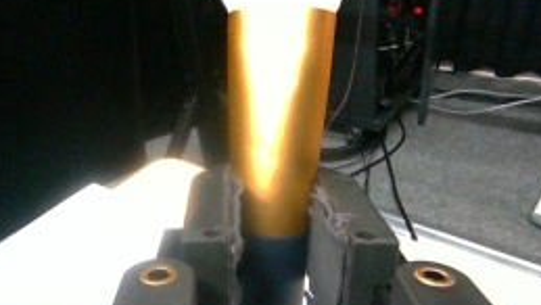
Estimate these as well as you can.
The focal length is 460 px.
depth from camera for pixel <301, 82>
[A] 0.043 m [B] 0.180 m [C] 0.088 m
[C] 0.088 m

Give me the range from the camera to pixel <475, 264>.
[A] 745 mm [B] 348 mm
[B] 348 mm

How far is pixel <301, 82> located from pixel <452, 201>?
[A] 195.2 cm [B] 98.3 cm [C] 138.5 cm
[C] 138.5 cm

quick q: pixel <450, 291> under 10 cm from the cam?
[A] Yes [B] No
[A] Yes

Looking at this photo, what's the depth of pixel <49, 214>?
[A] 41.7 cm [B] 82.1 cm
[A] 41.7 cm

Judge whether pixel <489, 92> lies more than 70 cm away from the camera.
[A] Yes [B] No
[A] Yes

